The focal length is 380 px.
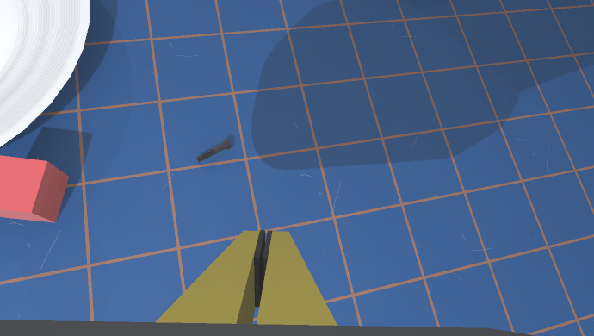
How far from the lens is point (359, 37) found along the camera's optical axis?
276mm

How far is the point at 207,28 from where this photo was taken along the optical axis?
258 millimetres

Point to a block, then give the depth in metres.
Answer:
(21, 189), 0.182 metres

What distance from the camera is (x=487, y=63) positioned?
11.33 inches

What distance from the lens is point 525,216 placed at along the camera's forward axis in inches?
9.88

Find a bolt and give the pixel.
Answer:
[214,151]

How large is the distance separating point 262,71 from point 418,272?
0.163 metres

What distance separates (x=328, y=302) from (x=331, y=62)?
160mm

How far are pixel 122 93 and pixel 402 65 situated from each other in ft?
0.628

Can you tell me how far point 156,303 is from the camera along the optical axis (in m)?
0.199

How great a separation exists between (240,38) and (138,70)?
71mm

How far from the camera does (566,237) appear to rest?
0.823 feet

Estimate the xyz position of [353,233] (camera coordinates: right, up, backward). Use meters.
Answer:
(0.034, -0.040, -0.228)

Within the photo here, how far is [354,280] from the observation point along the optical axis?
0.720ft

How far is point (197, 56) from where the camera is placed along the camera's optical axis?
0.250 m

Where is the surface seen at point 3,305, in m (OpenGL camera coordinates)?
(-0.147, -0.069, -0.188)
